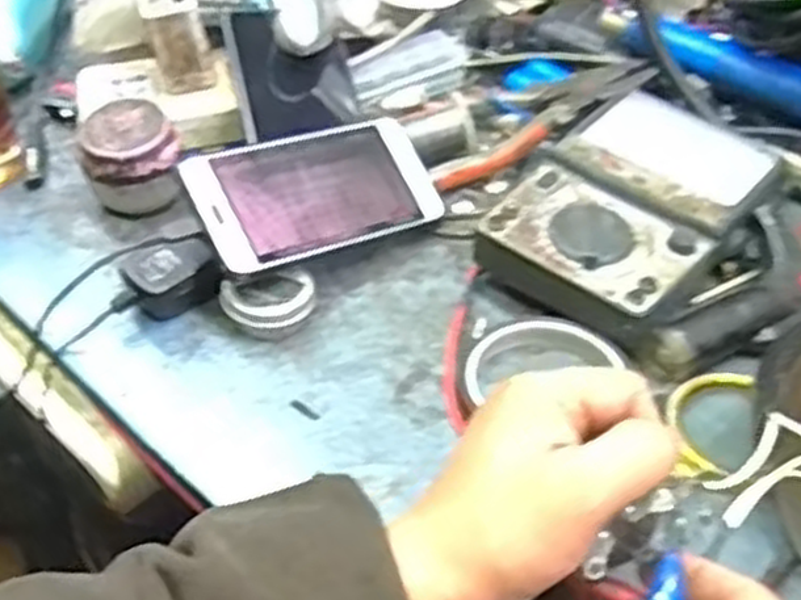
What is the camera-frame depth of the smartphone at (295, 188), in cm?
57.3
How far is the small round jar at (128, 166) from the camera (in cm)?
62.1
